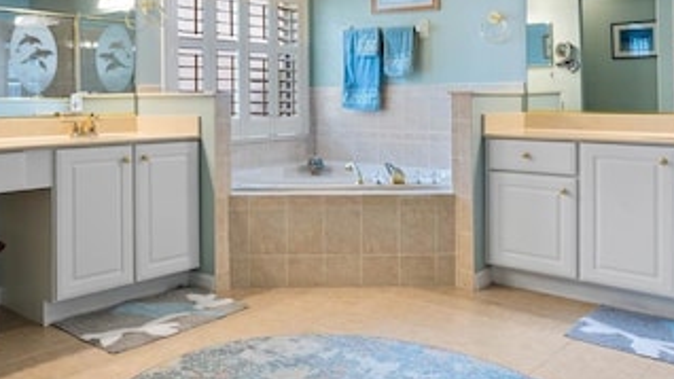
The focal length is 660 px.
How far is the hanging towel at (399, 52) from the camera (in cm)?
481.2
